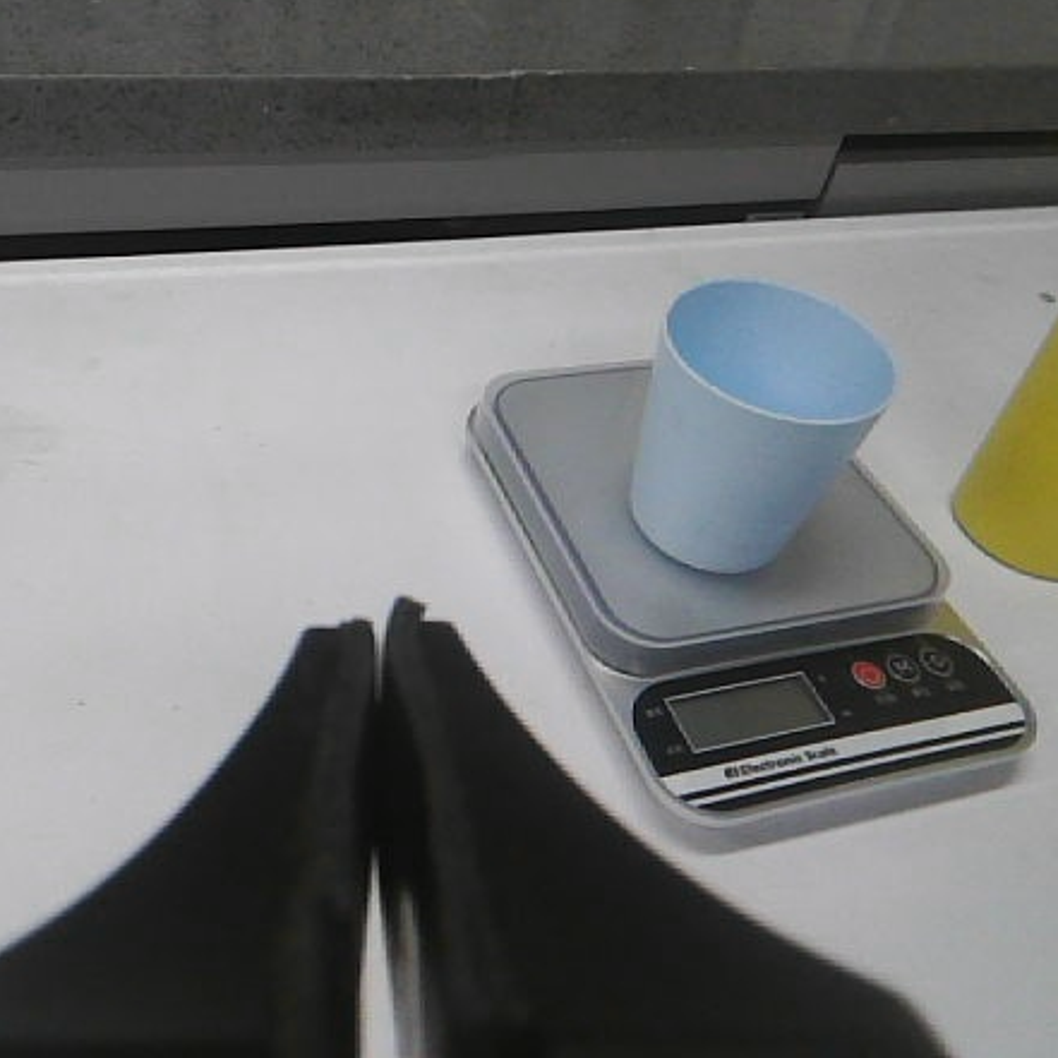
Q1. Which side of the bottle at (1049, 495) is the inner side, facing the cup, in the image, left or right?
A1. Left

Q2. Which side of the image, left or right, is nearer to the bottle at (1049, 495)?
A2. Right

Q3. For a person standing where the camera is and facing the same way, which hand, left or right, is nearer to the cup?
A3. Right

